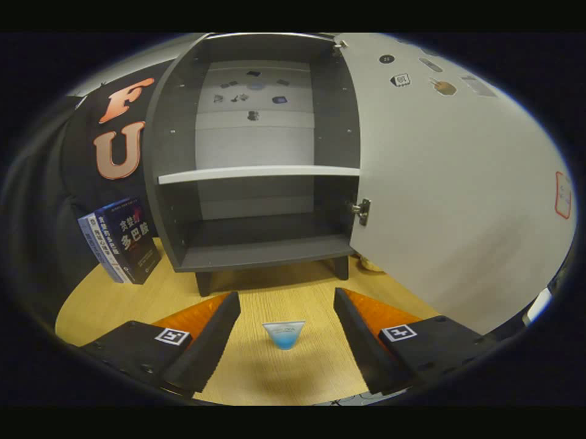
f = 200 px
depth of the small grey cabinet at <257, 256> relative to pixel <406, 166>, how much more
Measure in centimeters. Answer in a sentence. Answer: The additional distance from the camera to the small grey cabinet at <257, 256>, beyond pixel <406, 166>, is 15.0 cm.
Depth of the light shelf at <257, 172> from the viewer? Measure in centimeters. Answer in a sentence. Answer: The camera is separated from the light shelf at <257, 172> by 34.6 cm.
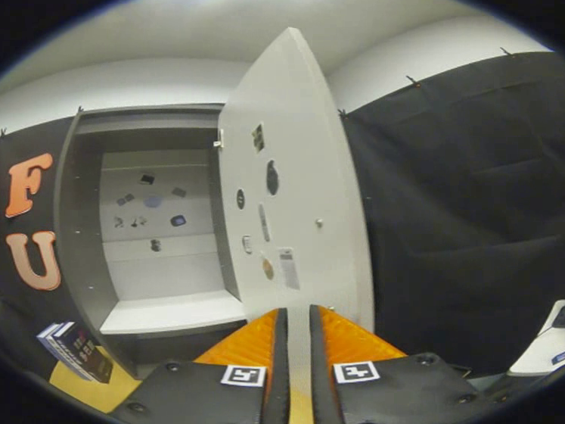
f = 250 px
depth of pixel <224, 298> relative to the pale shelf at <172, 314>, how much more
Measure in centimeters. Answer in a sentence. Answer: The additional distance from the camera to pixel <224, 298>, beyond the pale shelf at <172, 314>, is 14.9 cm.
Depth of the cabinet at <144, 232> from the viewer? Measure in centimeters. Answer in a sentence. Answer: The camera is separated from the cabinet at <144, 232> by 69.5 cm.
